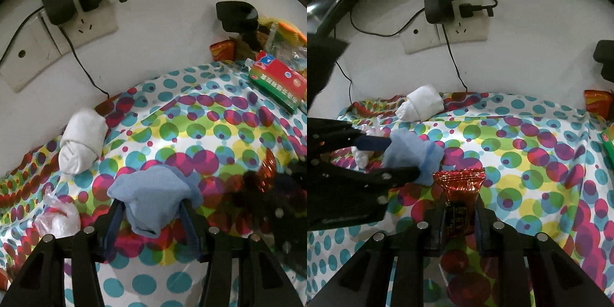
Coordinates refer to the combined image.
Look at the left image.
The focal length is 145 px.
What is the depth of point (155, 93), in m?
0.209
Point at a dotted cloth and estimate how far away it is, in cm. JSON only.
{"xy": [201, 123], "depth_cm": 17.3}
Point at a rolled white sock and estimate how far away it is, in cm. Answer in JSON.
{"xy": [83, 141], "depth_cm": 13.7}
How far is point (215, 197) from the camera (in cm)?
13.0
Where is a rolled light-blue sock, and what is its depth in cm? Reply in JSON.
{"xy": [154, 187], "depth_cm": 10.9}
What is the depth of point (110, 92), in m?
0.213
